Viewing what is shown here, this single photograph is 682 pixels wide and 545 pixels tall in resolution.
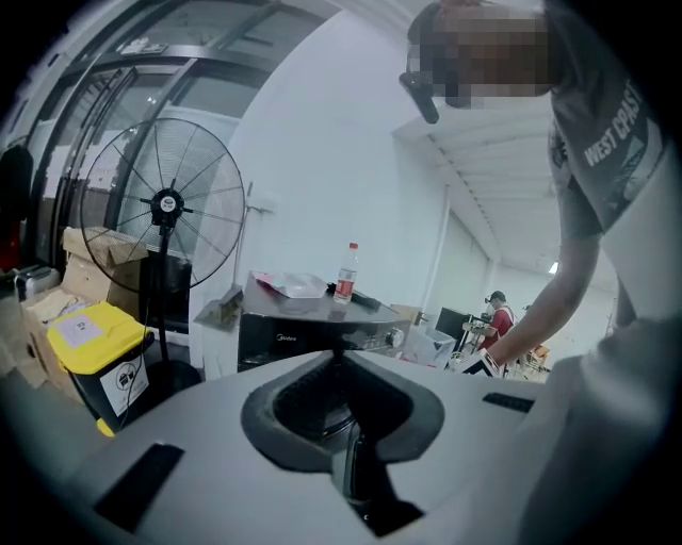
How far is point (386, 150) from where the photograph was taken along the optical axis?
123.7 centimetres

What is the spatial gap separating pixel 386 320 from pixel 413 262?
4.494 ft

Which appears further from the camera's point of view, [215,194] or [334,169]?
[334,169]

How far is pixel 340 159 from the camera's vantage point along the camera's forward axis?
3.514 feet

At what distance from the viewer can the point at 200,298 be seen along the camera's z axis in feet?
2.587

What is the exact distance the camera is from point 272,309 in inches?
14.36

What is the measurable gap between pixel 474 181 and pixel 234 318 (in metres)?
3.077

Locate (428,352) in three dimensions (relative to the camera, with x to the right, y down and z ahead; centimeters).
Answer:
(84.9, 76.0, 131.6)

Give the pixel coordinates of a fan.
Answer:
(164, 202)

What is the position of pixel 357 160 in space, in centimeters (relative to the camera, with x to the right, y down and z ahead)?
(14.8, -90.7, 113.4)

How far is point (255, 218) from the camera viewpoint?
0.903 meters

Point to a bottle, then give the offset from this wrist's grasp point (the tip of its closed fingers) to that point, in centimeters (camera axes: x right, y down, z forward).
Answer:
(346, 274), offset (2.0, -4.9, 46.3)

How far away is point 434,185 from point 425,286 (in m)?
1.254

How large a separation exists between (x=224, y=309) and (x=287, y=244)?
0.550 metres

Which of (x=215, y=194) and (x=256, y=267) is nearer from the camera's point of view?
(x=215, y=194)

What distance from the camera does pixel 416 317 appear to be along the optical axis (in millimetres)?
1776

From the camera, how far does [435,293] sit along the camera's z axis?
7.154 feet

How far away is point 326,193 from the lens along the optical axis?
1083 mm

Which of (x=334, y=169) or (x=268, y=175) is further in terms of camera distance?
(x=334, y=169)
